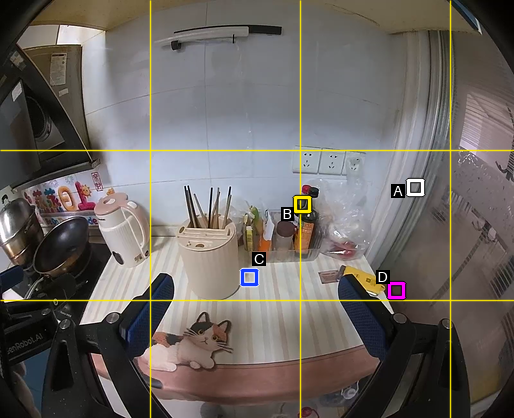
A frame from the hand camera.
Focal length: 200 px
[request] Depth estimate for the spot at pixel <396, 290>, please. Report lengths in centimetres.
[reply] 61 centimetres
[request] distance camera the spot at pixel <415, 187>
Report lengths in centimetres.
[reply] 49 centimetres
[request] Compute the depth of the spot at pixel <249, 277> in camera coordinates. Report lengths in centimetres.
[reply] 60 centimetres
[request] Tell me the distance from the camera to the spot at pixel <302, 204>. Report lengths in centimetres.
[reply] 63 centimetres
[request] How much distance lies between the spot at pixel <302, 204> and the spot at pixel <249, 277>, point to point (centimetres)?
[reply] 29 centimetres
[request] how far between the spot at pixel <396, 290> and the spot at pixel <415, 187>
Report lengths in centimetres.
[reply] 41 centimetres
